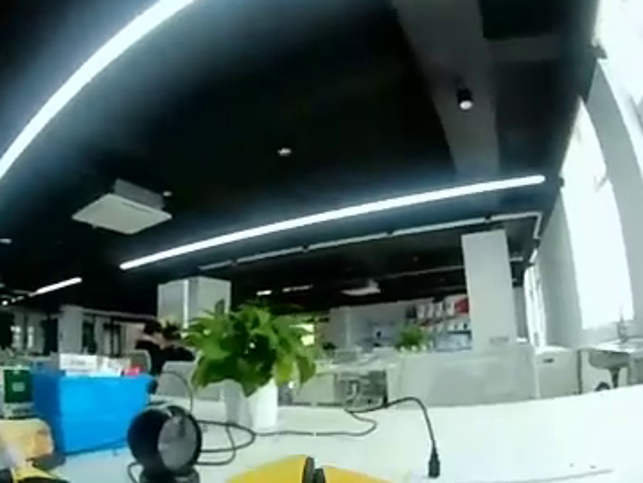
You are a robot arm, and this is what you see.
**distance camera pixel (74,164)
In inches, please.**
Pixel (74,164) sits about 125.0in away.

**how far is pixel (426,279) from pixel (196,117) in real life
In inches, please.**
Looks like 141.4in.

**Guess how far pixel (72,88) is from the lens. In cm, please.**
About 197.9cm from the camera.

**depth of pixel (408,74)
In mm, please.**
Somewhere near 2528mm.

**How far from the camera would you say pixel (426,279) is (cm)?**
Somewhere near 503.2cm.

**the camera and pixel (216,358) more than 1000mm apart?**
no

